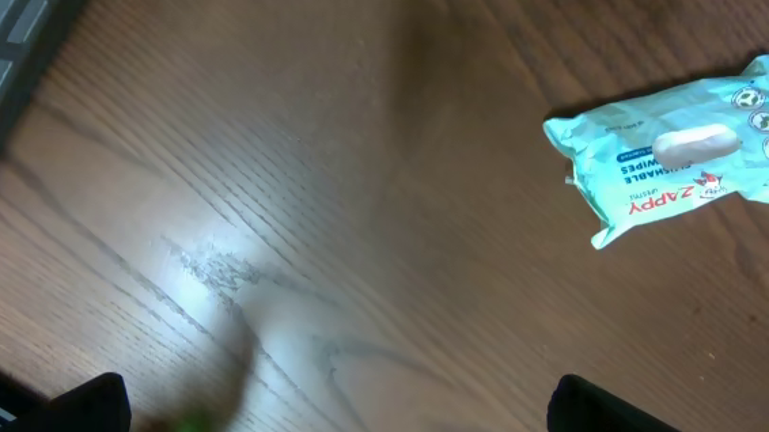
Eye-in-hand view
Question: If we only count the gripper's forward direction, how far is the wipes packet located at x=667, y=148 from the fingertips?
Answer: Estimated 16.7 centimeters.

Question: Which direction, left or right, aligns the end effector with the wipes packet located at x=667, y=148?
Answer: The answer is right.

